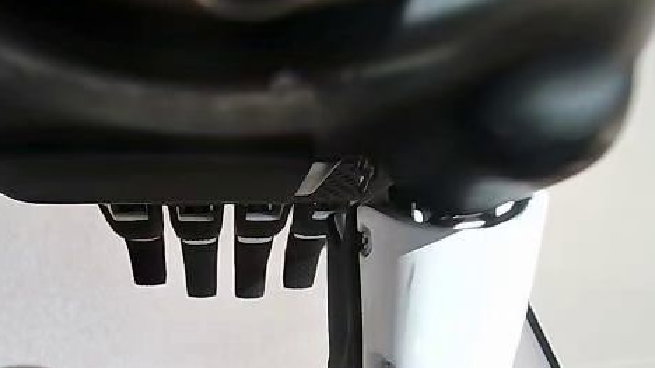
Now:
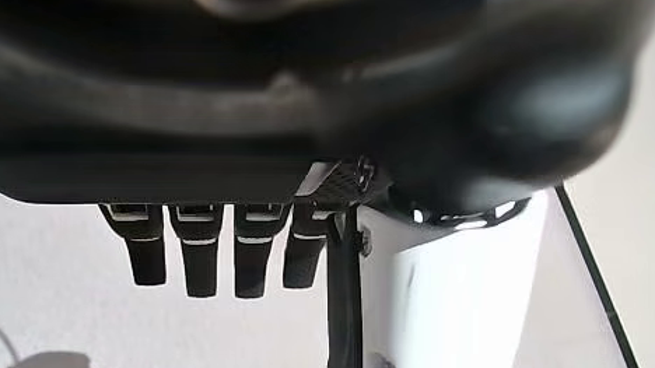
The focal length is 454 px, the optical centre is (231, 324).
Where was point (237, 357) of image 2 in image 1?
[144, 331]
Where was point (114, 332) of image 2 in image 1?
[6, 324]
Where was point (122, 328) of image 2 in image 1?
[15, 319]
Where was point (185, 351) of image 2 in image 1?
[88, 333]
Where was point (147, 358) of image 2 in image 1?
[48, 346]
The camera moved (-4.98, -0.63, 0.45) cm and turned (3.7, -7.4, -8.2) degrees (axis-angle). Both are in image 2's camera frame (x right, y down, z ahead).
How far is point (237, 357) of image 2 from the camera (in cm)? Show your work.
Match in image 1: (144, 331)
Lens distortion: small
With the camera's turn undone = (144, 331) rotated by (-3.7, 7.4, 8.2) degrees = (201, 352)
Disparity in x = 201 - 237 = -36 px
Pixels from centre = 201 - 231 = -30 px
Depth = (focal length · move right - pixels from centre · move ahead) / disparity = (454 · (-4.98) - (-30) · 0.45) / (-36) = (-2260.92 - (-13.5)) / (-36) = -2247.42 / (-36) = 62.4 cm
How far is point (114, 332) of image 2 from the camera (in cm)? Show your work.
Match in image 1: (6, 324)
Lens distortion: small
With the camera's turn undone = (6, 324) rotated by (-3.7, 7.4, 8.2) degrees = (75, 326)
Disparity in x = 75 - 114 = -39 px
Pixels from centre = 75 - 231 = -156 px
Depth = (focal length · move right - pixels from centre · move ahead) / disparity = (454 · (-4.98) - (-156) · 0.45) / (-39) = (-2260.92 - (-70.2)) / (-39) = -2190.72 / (-39) = 56.2 cm
